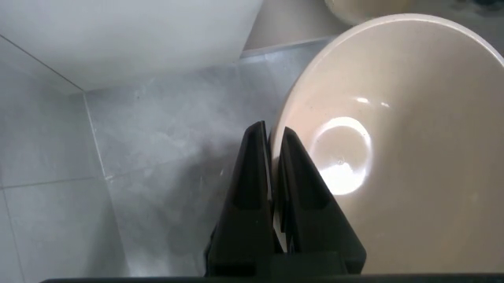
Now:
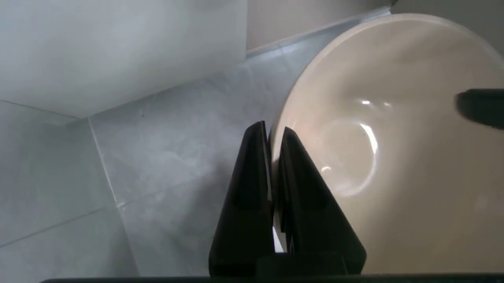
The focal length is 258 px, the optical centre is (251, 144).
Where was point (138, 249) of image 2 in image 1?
[123, 221]
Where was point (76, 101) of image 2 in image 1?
[92, 72]
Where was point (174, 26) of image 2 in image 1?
[200, 20]
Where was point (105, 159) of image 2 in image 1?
[97, 134]
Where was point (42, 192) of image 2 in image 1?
[56, 149]
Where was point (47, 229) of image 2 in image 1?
[60, 182]
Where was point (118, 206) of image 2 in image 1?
[106, 178]
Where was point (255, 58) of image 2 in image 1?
[242, 60]
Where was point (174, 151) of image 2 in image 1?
[165, 132]
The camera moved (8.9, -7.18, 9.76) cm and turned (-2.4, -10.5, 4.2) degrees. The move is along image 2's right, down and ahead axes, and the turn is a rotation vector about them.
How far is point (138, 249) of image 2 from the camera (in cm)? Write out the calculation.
Same point in image 1: (123, 221)
Lens distortion: small
With the camera's turn undone = (123, 221) rotated by (2.4, 10.5, -4.2) degrees = (184, 211)
Parallax in x = 184 - 138 = 46 px
Pixels from centre = 184 - 251 = -67 px
Depth = (focal length × move right - pixels from centre × move ahead) / parallax = (258 × 8.9 - (-67) × 9.76) / 46 = (2296.2 - (-653.92)) / 46 = 2950.12 / 46 = 64.1 cm
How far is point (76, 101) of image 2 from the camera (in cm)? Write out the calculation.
Same point in image 1: (92, 72)
Lens distortion: small
With the camera's turn undone = (92, 72) rotated by (2.4, 10.5, -4.2) degrees = (145, 77)
Parallax in x = 145 - 76 = 69 px
Pixels from centre = 145 - 251 = -106 px
Depth = (focal length × move right - pixels from centre × move ahead) / parallax = (258 × 8.9 - (-106) × 9.76) / 69 = (2296.2 - (-1034.56)) / 69 = 3330.76 / 69 = 48.3 cm
